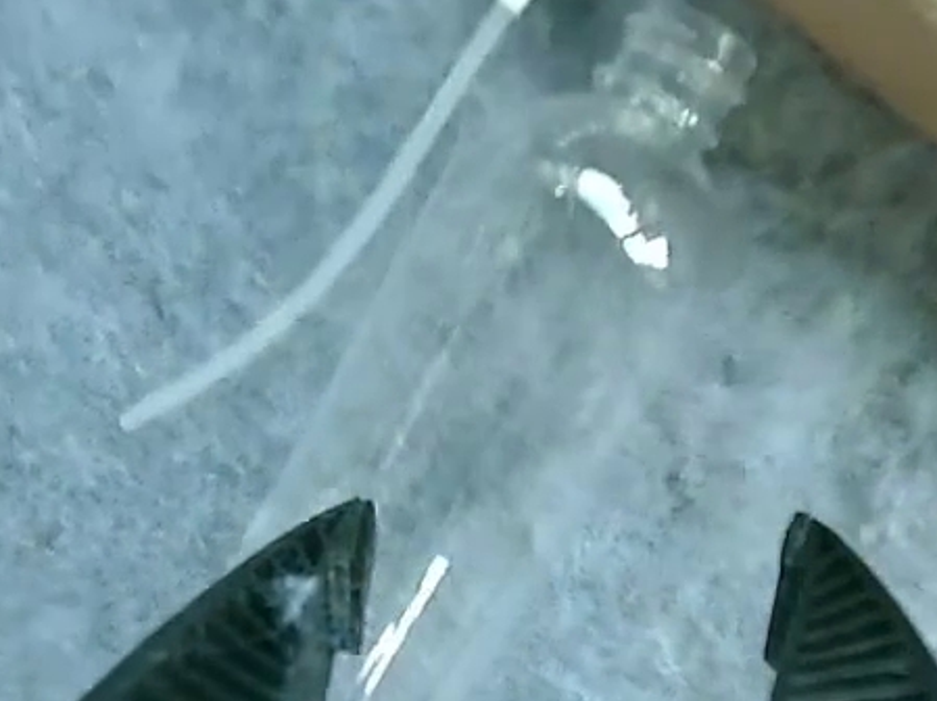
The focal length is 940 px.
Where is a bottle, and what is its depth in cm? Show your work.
Position in the image: (514, 343)
Endpoints: (372, 306), (630, 443)
Apparent size = √((630 − 372)² + (443 − 306)²) = 292 px
Real size ≈ 4.8 cm
Depth = focal length × real size / apparent size = 940 × 4.8 / 292 = 15.5 cm
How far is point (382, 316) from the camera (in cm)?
15.4
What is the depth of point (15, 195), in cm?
15.2
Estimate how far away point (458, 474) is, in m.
0.159
